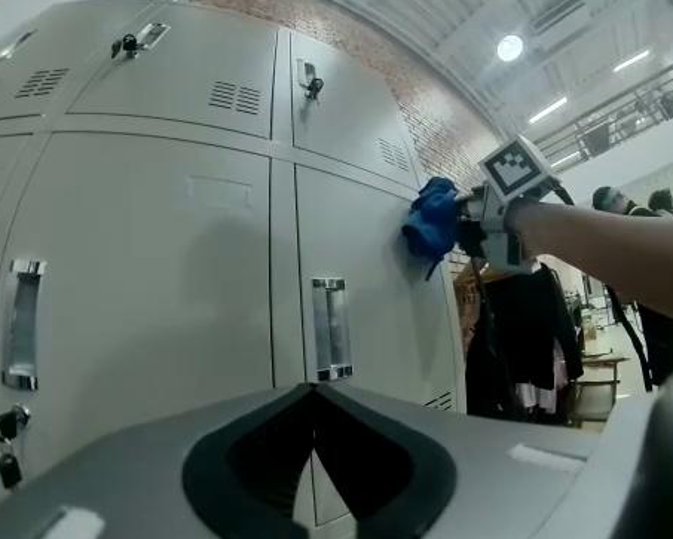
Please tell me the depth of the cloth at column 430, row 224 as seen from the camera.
32 cm
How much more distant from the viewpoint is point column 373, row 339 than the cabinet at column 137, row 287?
11 cm
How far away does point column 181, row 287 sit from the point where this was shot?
16 cm
